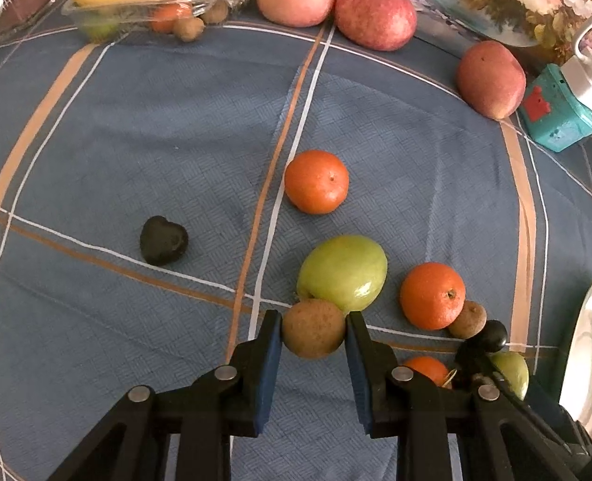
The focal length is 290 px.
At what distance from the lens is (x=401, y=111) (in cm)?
20.3

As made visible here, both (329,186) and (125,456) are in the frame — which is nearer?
(125,456)

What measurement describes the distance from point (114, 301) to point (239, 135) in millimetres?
128

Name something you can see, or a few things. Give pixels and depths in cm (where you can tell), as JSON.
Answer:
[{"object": "green fruit", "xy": [343, 272], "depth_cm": 13.5}, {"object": "clear dish", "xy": [126, 12]}, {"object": "small brown fruit", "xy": [313, 329], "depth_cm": 11.0}, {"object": "teal box", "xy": [556, 118]}]

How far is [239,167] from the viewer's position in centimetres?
17.2

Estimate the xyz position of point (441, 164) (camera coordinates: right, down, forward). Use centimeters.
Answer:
(11.0, -5.8, 19.5)

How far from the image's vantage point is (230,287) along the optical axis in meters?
0.154

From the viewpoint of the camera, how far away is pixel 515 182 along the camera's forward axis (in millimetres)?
206

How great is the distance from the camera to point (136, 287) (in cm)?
14.5

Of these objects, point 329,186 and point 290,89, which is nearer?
point 329,186

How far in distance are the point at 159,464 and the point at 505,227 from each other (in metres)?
0.258

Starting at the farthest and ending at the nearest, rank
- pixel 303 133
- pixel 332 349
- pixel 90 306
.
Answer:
pixel 303 133
pixel 90 306
pixel 332 349

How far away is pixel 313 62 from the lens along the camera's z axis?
0.204 metres

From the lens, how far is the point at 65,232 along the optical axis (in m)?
0.145

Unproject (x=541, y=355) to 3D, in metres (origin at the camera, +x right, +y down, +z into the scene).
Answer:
(0.216, 0.103, 0.172)

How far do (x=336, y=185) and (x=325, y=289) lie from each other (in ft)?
0.187

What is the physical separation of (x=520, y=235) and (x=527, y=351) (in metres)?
0.100

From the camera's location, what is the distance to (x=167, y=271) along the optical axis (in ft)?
0.493
